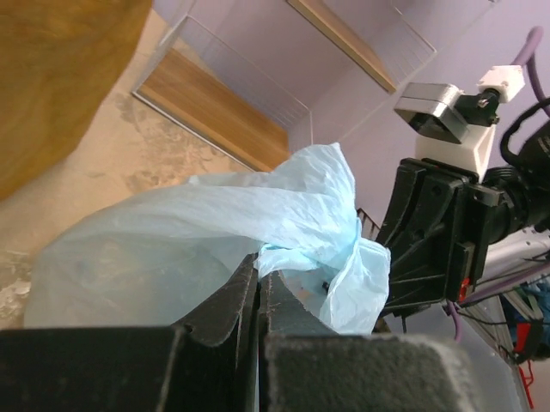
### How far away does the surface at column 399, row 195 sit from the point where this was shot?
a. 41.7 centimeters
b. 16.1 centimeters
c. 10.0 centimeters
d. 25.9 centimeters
d

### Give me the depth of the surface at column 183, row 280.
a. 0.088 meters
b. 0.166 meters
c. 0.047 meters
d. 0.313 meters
b

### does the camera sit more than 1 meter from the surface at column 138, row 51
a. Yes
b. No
b

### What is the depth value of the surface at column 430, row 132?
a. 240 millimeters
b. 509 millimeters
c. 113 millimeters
a

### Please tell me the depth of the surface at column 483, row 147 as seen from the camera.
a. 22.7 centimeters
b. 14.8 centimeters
a

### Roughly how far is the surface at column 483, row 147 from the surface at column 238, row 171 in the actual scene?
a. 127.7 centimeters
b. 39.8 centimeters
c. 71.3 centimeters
b

